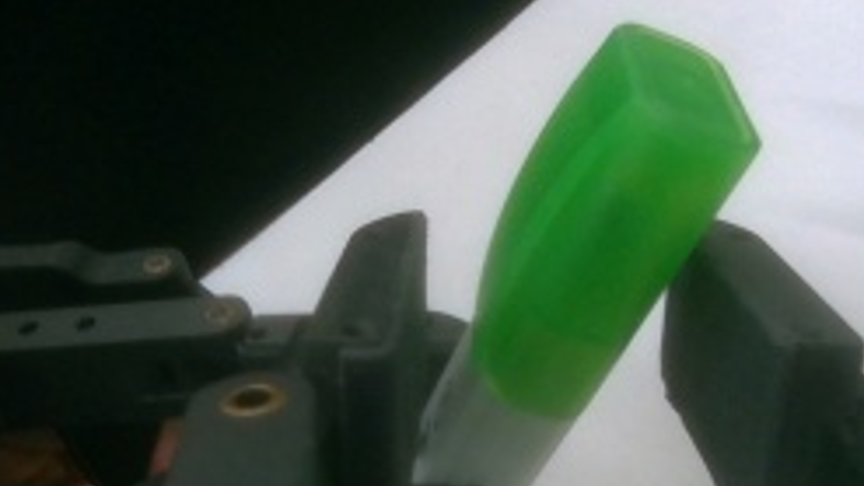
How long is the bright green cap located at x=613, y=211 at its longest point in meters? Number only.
0.043

